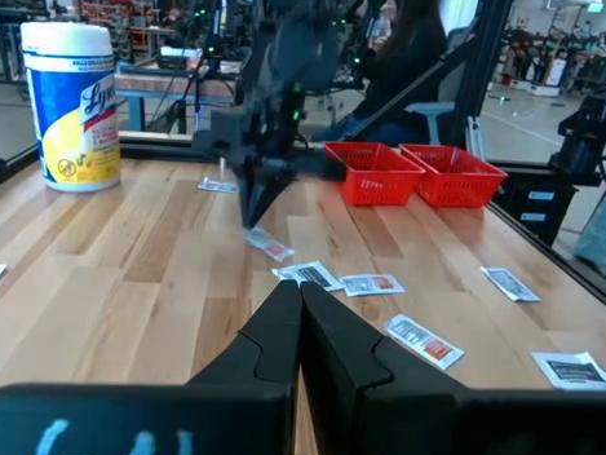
How much depth separates the spot at pixel 97,188 from the spot at pixel 538,126 (metres)?
about 3.27m
Less than 1m from the camera: is that where the spot at pixel 111,148 is?
yes
Is the spot at pixel 592,213 more than 2m from where the picture was taken?
yes
Please give distance of the spot at pixel 384,186 from the spot at pixel 111,148. In metres, please.
about 0.39m
how far is it the spot at pixel 427,115 to the spot at pixel 97,188
In metres, please.
about 0.57m
how far away is the spot at pixel 592,213 from the spot at pixel 538,126
In metres, please.
about 1.36m
Give me the difference in range between the spot at pixel 604,237 and the spot at pixel 384,186, the first being farther. In metres, please.
about 2.05m
What's the range from the camera to the spot at pixel 427,115 (metres)?
about 0.78m
